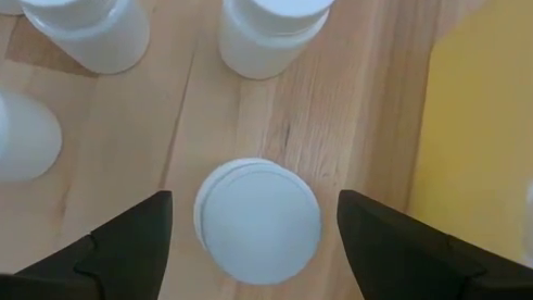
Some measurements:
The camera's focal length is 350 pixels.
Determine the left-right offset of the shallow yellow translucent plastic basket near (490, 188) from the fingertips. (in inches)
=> right by 3.5 in
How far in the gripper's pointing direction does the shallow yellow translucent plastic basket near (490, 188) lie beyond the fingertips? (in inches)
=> ~0.8 in
